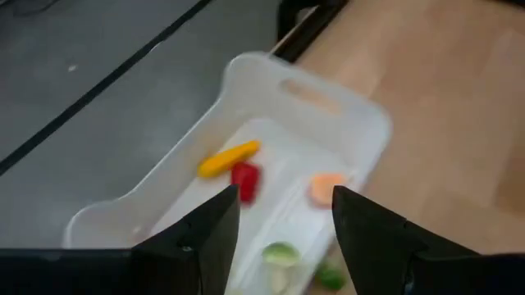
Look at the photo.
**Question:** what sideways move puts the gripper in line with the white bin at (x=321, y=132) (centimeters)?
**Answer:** right: 4.3 cm

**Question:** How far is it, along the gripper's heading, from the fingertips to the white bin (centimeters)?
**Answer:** 14.3 cm

